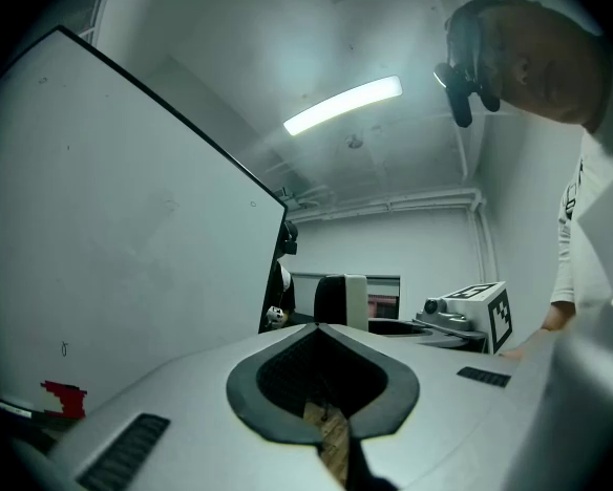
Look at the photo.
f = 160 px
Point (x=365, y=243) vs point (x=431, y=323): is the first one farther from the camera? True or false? true
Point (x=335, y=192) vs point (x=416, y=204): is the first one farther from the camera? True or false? true
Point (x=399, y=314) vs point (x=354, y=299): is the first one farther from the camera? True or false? true
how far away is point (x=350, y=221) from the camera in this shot 2.72 meters
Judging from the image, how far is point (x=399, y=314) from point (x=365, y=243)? 1.17 meters
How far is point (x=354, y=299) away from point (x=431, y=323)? 0.12 meters
